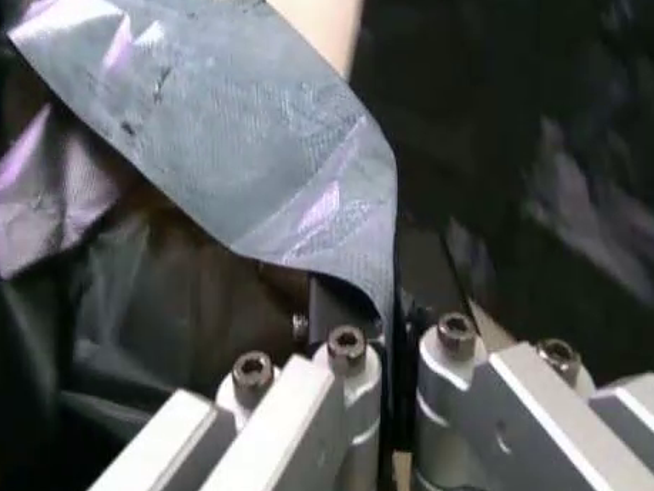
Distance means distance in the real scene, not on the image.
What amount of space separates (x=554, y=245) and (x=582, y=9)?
119mm

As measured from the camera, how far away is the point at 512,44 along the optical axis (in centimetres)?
31.8

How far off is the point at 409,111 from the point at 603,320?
183mm

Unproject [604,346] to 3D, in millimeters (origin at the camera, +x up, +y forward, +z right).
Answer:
(-51, 315, 188)

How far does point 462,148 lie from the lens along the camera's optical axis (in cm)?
36.3

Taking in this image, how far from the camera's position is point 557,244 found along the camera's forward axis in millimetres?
326

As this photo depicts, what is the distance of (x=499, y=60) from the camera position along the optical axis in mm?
327

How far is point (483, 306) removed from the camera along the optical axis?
379 mm

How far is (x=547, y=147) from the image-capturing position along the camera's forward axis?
319 millimetres

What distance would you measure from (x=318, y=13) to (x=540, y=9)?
225 millimetres

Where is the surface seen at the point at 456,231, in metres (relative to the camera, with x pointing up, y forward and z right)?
(0.009, 0.386, 0.108)

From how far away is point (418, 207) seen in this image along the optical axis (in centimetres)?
40.3

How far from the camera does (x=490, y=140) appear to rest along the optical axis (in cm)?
34.6

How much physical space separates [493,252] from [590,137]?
0.314ft

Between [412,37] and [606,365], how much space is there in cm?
22.7

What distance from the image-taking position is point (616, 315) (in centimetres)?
30.6

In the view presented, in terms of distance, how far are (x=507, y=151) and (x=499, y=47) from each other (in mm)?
57

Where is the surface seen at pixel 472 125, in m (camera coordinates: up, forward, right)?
(0.069, 0.352, 0.111)
